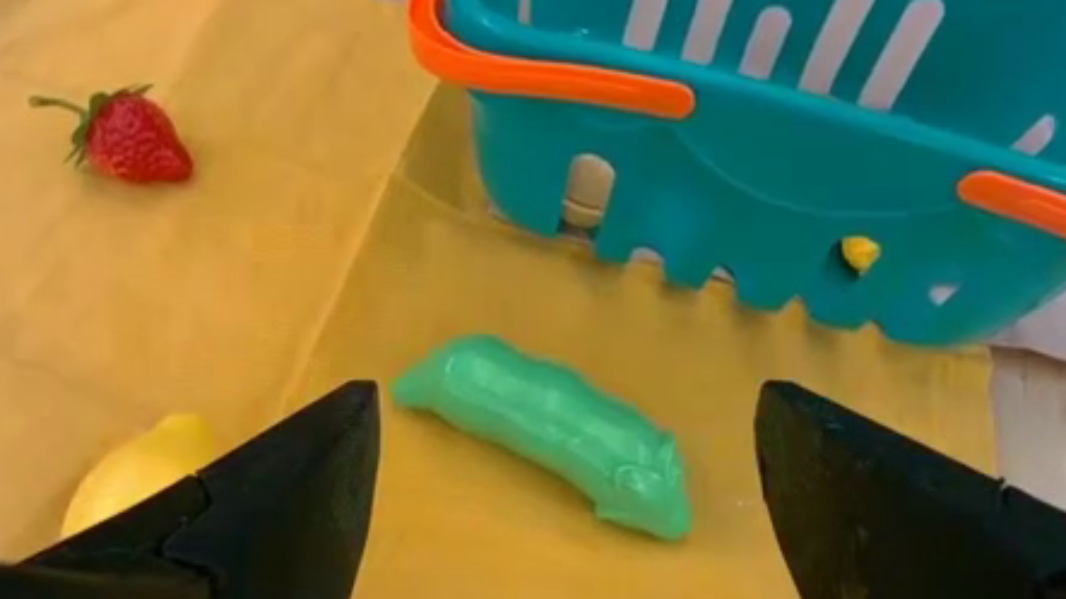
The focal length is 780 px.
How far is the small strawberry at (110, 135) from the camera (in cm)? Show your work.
Physical span ≈ 2.8 cm
Edges: (106, 94), (115, 177)
Span in pixels = √((115 - 106)² + (177 - 94)²) = 83 px
Depth = focal length · physical span / span in pixels = 780 · 2.8 / 83 = 26.3 cm
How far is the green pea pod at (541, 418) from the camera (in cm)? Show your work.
Physical span ≈ 8.0 cm
Edges: (431, 356), (687, 501)
Span in pixels = √((687 - 431)² + (501 - 356)²) = 294 px
Depth = focal length · physical span / span in pixels = 780 · 8.0 / 294 = 21.2 cm
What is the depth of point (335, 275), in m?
0.259
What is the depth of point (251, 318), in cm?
24.6
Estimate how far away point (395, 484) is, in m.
0.218
